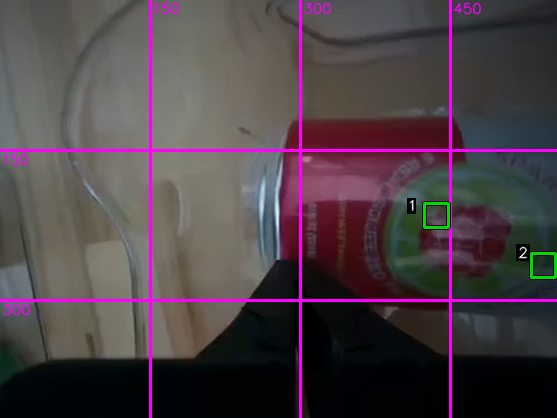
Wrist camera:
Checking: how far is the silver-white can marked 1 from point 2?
2.8 centimeters
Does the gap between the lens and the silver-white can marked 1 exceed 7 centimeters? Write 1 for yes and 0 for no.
1
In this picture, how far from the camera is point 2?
9.8 centimeters
